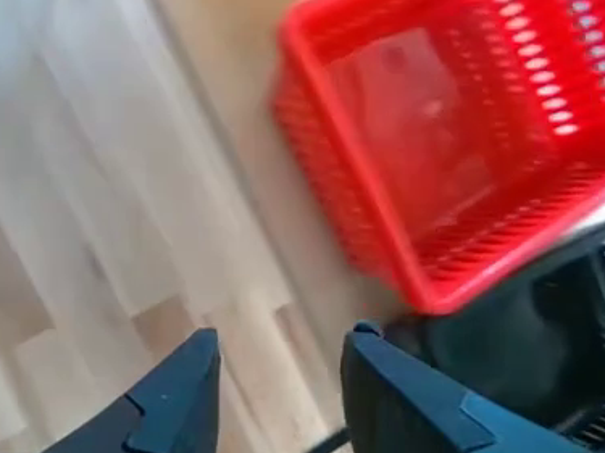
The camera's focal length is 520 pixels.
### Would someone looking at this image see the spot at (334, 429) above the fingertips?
no

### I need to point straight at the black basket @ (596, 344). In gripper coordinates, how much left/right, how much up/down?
right: 289 mm; down: 160 mm

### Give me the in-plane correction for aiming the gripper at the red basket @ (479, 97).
right: 187 mm; up: 31 mm

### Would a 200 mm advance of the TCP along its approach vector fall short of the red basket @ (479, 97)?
yes

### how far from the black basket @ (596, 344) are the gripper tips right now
434 mm

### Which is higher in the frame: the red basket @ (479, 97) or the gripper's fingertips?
the red basket @ (479, 97)

